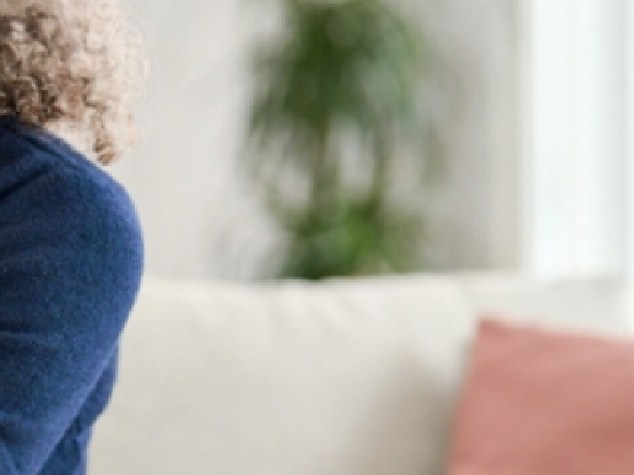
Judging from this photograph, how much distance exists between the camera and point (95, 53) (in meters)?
1.59

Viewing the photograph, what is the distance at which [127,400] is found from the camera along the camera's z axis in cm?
205

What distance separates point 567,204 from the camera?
4198 mm

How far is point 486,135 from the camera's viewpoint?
14.2 feet

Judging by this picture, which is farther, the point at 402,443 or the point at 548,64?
the point at 548,64

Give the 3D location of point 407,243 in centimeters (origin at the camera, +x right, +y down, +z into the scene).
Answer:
(19, 1, 430)

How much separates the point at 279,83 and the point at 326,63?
129 millimetres

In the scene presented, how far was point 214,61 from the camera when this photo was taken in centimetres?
519

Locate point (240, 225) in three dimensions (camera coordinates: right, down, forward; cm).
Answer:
(-20, -3, 509)

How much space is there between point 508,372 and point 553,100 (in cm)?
211

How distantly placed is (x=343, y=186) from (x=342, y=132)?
0.15m

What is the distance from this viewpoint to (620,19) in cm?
413

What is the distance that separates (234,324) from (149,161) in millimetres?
3515

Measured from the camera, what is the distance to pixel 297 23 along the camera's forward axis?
166 inches

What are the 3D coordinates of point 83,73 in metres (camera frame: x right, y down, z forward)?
(-0.19, -0.13, 1.56)

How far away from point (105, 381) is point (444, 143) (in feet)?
9.63

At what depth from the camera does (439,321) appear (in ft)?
7.47

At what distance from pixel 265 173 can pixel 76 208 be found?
3.31 meters

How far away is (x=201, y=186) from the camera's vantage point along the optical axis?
528 centimetres
